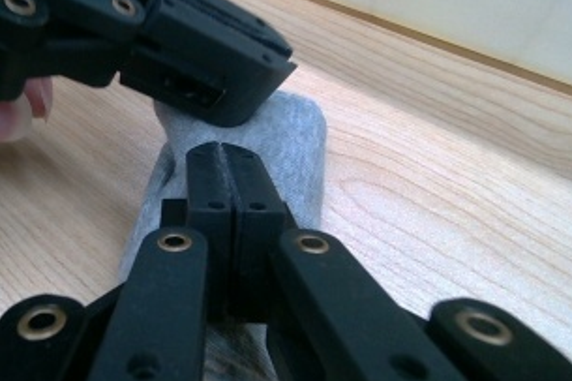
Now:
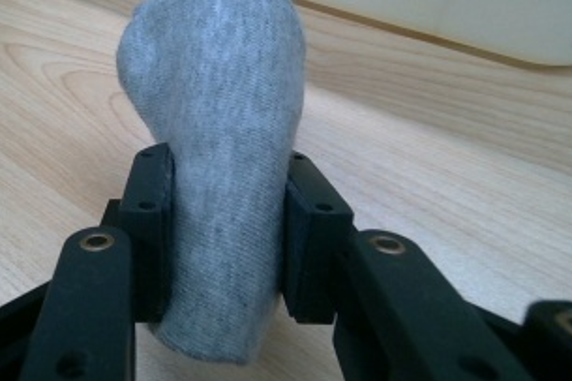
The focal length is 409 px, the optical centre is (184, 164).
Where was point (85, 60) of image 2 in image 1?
hidden
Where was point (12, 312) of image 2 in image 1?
on the gripper
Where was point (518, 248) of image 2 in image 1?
out of view
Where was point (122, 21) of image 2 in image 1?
hidden
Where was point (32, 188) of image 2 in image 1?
hidden
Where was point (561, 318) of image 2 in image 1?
on the gripper
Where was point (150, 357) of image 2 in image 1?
out of view
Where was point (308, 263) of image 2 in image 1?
on the gripper
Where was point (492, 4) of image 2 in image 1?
out of view
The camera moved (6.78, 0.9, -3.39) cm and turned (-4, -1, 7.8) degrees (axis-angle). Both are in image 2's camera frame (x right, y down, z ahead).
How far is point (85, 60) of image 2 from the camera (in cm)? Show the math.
Same point in image 1: hidden, so can't triangulate
Depth by eye ≈ 19.1 cm
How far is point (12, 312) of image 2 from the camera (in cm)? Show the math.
Same point in image 1: it moves with the camera, so can't triangulate
Depth by eye ≈ 6.4 cm
